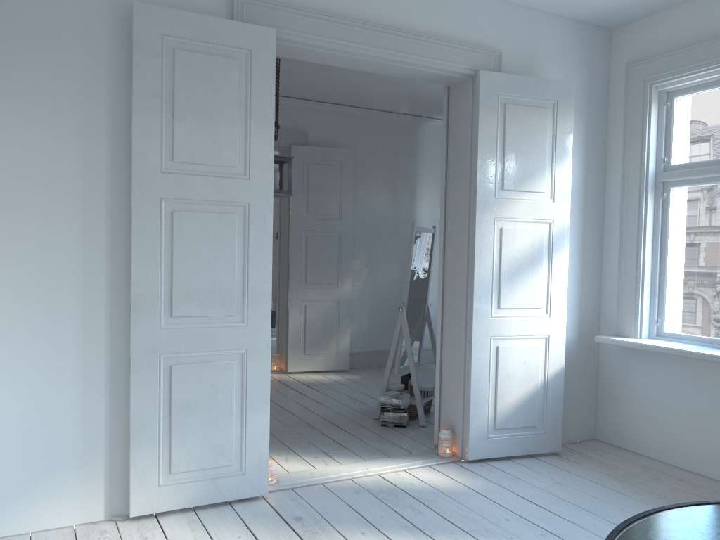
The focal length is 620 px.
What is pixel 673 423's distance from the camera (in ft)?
12.5

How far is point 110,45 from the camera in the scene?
2.79m

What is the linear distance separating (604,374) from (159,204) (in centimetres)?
313

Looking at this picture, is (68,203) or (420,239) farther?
(420,239)

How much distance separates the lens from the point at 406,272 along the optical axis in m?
4.62

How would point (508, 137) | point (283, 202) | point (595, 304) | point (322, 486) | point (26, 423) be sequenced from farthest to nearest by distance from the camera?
point (283, 202) > point (595, 304) > point (508, 137) > point (322, 486) > point (26, 423)

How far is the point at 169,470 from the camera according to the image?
9.62ft

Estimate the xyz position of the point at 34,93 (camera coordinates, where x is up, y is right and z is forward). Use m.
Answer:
(0.80, -1.39, 2.66)

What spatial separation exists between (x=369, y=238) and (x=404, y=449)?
3252mm

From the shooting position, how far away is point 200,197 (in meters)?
2.93

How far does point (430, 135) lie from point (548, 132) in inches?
136

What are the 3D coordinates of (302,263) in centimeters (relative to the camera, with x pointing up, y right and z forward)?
(19, -59, 643)

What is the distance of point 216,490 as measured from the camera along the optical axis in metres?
3.04

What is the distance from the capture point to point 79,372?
2793 millimetres

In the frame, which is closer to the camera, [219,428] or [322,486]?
[219,428]

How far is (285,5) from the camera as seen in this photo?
3127mm

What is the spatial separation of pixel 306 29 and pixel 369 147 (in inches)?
144

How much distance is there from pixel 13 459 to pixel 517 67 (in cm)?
345

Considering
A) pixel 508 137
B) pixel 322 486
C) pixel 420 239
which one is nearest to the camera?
pixel 322 486

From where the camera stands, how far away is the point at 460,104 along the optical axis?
3840 mm

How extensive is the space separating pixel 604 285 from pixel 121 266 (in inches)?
123

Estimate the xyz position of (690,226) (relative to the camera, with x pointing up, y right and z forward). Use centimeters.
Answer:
(34, 202, 380)
